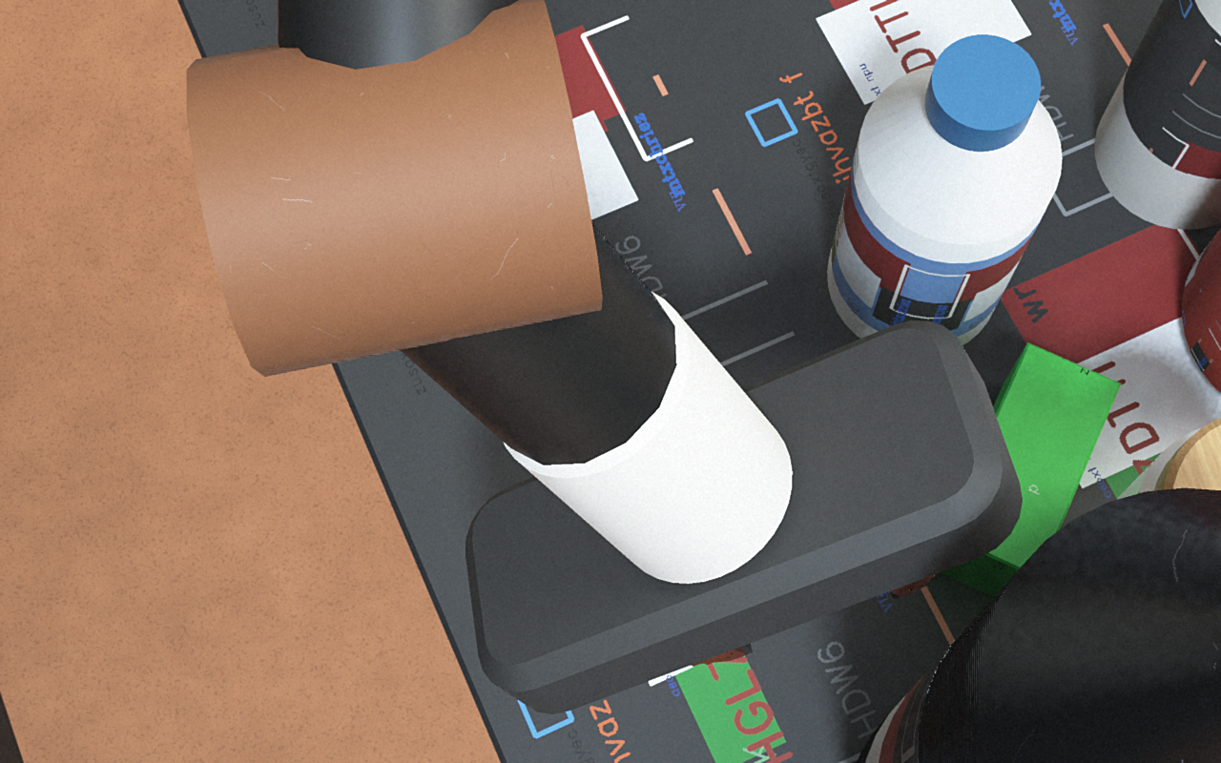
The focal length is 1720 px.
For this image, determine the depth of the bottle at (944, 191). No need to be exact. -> about 496 mm
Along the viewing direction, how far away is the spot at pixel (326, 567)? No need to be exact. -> about 1380 mm
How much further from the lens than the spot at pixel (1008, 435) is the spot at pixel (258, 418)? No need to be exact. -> about 880 mm
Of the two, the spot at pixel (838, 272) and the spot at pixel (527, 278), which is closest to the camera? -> the spot at pixel (527, 278)
